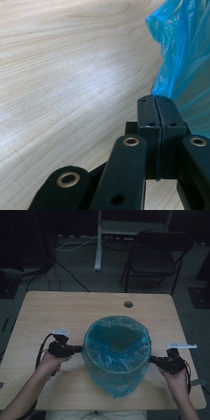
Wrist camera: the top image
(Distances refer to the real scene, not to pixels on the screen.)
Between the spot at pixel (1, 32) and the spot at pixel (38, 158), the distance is 12.2cm.
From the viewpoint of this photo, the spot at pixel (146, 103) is 10.8cm away.
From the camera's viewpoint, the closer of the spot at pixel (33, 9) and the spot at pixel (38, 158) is the spot at pixel (38, 158).
